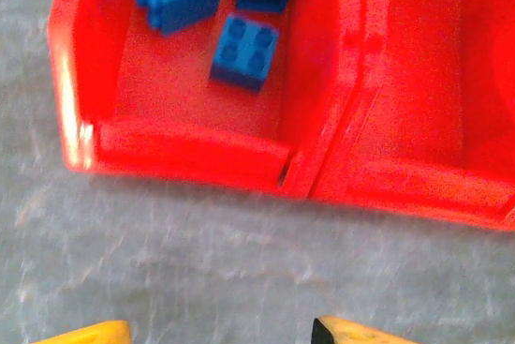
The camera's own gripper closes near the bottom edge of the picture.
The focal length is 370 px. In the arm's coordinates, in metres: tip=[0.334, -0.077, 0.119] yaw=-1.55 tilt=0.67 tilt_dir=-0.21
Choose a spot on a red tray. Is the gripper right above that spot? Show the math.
Red tray: pixel (192, 154)
Spot straight below the gripper: (186, 304)
Offset right in the picture ~ -0.001 m
Offset up in the picture ~ 0.071 m
Picture right, in the arm's axes = (cos(yaw), sin(yaw)) = (cos(-1.55), sin(-1.55)) = (0.021, -1.000)
Picture up, in the arm's axes = (-sin(yaw), cos(yaw)) = (1.000, 0.021)
Move = offset right * picture right + offset up * picture up = -0.001 * (0.021, -1.000) + 0.071 * (1.000, 0.021) = (0.071, 0.002) m
Target = tip + move = (0.334, -0.077) + (0.071, 0.002) = (0.405, -0.075) m
Distance to move = sqrt(0.071**2 + 0.002**2) = 0.071 m
Lined up (within 0.02 m)? 0.071 >= 0.02, so no
